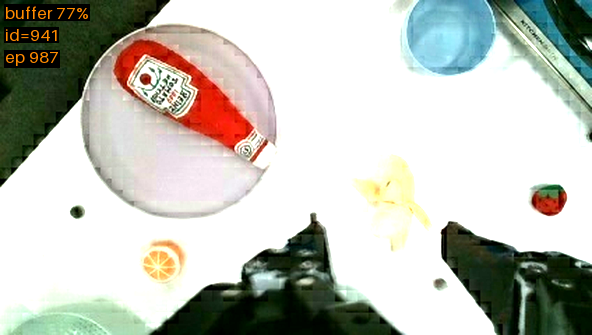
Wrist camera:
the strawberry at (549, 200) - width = 45 millimetres
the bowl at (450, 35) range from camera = 568 millimetres
